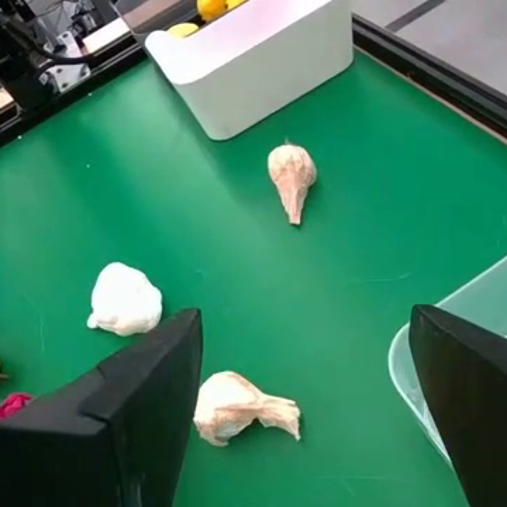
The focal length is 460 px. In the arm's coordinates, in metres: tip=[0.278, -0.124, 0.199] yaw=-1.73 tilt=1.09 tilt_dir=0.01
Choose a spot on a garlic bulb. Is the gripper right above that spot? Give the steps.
Garlic bulb: at (293, 171)
Where the gripper would land: (385, 502)
Offset right in the picture: about -0.028 m
Offset up in the picture: about 0.244 m
Picture right, in the arm's axes = (cos(yaw), sin(yaw)) = (cos(-1.73), sin(-1.73)) = (-0.159, -0.987)
Picture up, in the arm's axes = (-sin(yaw), cos(yaw)) = (0.987, -0.159)
Move = offset right * picture right + offset up * picture up = -0.028 * (-0.159, -0.987) + 0.244 * (0.987, -0.159) = (0.245, -0.011) m
Target = tip + move = (0.278, -0.124) + (0.245, -0.011) = (0.523, -0.135) m
Length of the move = sqrt(0.245^2 + (-0.011)^2) = 0.245 m
Lined up (within 0.02 m)? 0.245 >= 0.02, so no
